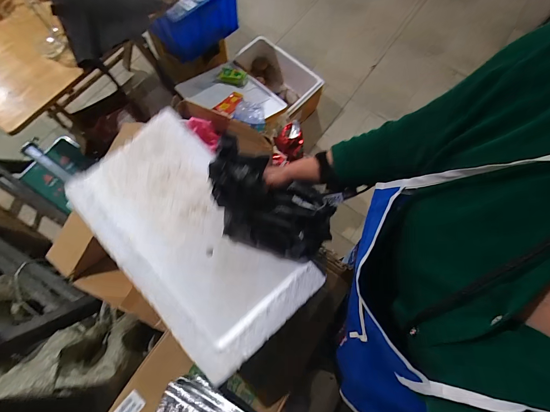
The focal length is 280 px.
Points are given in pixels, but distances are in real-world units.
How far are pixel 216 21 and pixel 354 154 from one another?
1183 millimetres

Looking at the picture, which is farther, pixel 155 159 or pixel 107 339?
pixel 107 339

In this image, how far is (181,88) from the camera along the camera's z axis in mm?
1303

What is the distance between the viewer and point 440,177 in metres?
0.252

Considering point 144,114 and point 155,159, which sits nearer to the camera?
point 155,159

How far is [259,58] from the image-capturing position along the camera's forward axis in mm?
1525

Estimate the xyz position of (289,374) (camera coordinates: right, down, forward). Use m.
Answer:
(0.048, 0.540, 0.904)

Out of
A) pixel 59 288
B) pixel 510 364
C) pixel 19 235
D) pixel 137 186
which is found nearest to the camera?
pixel 510 364

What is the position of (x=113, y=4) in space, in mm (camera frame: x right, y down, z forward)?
(-491, -616, 861)

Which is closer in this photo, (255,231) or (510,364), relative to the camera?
(510,364)

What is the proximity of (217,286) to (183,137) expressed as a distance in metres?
0.341

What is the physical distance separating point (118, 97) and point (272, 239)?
4.025 ft

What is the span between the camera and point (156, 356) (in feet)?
2.076

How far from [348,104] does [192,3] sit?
0.995 m

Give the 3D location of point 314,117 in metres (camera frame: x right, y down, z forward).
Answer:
(0.227, -0.511, 1.624)

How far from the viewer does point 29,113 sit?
0.770m

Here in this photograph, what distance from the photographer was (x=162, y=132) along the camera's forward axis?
2.039 feet

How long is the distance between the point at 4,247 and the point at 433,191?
3.897ft

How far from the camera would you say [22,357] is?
668 mm

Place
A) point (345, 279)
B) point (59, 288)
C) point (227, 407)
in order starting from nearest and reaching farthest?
point (227, 407) < point (345, 279) < point (59, 288)

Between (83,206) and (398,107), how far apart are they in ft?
6.170

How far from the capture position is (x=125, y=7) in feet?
2.850

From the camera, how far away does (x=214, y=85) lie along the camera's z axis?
131.7 centimetres
